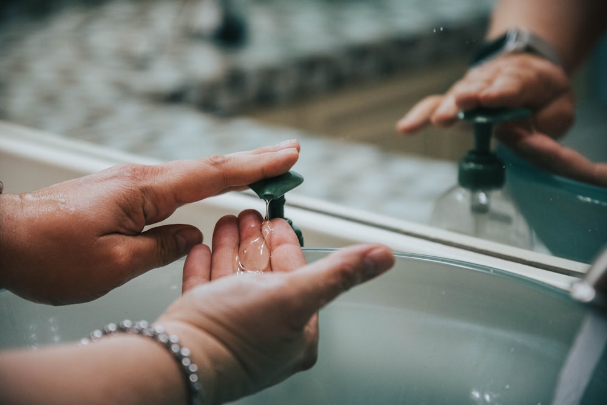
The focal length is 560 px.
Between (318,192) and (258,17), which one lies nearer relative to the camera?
(318,192)

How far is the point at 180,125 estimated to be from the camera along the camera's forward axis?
1018 mm

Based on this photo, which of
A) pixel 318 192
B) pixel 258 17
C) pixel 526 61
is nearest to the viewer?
pixel 526 61

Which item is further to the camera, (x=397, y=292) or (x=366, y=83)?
(x=366, y=83)

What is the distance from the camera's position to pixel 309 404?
0.43 meters

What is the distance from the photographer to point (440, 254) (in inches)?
21.0

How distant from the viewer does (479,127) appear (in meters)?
0.55

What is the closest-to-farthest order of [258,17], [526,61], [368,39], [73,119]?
[526,61] < [73,119] < [368,39] < [258,17]

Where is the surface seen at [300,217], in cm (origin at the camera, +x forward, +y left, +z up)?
(61, 0, -2)

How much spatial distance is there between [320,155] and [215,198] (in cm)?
34

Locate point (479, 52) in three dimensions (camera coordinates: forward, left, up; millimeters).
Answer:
(616, -193, 165)

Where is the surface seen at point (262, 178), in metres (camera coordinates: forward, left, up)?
(0.44, 0.03, 0.02)

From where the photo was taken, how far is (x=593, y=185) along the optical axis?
51cm

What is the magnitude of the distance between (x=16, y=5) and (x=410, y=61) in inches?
49.7

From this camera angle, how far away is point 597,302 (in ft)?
0.91

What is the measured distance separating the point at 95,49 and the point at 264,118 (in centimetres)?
47

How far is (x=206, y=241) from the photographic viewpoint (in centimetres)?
56

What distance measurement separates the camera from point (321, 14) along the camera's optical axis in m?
1.44

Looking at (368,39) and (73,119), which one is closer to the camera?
(73,119)

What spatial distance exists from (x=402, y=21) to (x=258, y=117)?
0.37 metres

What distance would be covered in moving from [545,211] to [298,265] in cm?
27

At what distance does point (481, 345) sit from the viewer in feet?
1.36

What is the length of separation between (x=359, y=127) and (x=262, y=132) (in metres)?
0.19
